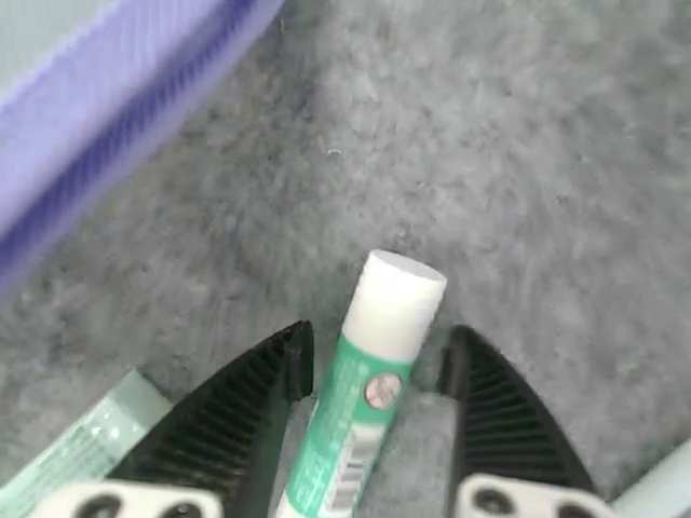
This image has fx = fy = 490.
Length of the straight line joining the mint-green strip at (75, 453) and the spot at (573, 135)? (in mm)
145

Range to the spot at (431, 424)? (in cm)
13.9

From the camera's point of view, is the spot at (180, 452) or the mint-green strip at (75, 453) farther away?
mint-green strip at (75, 453)

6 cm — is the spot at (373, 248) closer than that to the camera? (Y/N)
N

